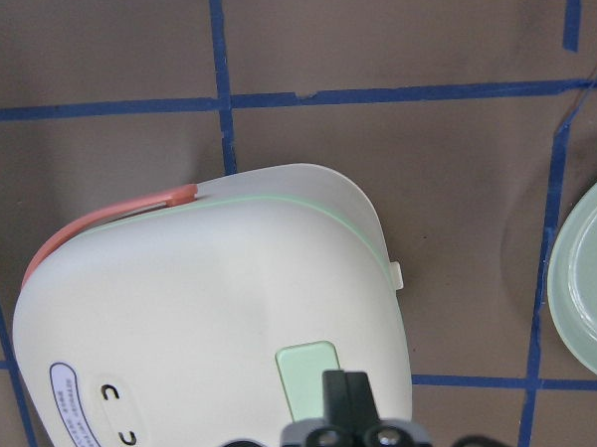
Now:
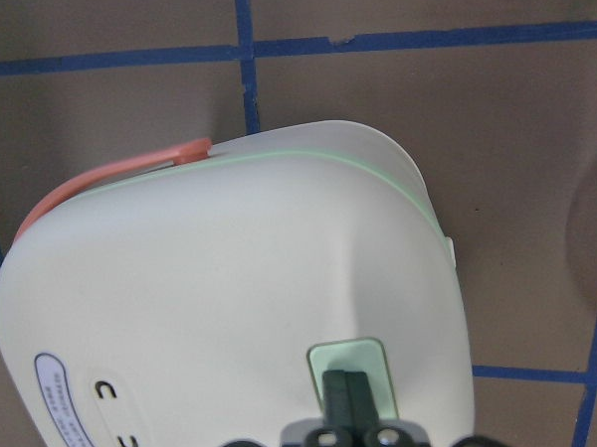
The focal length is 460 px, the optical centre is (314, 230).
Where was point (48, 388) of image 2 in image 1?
[60, 393]
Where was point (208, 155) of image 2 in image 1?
[195, 198]
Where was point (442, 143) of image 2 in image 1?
[393, 181]
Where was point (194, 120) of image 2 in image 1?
[178, 161]
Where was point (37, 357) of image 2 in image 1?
[52, 366]
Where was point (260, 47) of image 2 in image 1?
[236, 99]
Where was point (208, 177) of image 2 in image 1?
[197, 218]
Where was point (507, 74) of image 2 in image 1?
[445, 125]
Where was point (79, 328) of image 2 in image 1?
[90, 340]
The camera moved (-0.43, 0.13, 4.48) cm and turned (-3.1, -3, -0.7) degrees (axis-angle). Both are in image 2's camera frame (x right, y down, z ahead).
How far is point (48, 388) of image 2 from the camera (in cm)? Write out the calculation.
Same point in image 1: (60, 393)
Lens distortion: small
Without the rotation = (60, 393) rotated by (3.1, 3, 0.7) degrees = (93, 359)
Parallax in x = 93 - 48 = 45 px
Pixels from centre = 93 - 314 = -221 px
Depth = (focal length * move right - pixels from centre * move ahead) / parallax = (460 * (-0.43) - (-221) * 4.48) / 45 = (-197.8 - (-990.08)) / 45 = 792.28 / 45 = 17.6 cm
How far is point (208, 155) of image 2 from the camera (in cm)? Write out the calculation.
Same point in image 1: (195, 198)
Lens distortion: small
Without the rotation = (195, 198) rotated by (3.1, 3, 0.7) degrees = (220, 172)
Parallax in y = 172 - 155 = 17 px
Pixels from centre = 172 - 230 = -58 px
Depth = (focal length * move down - pixels from centre * move ahead) / parallax = (460 * 0.13 - (-58) * 4.48) / 17 = (59.8 - (-259.84)) / 17 = 319.64 / 17 = 18.8 cm
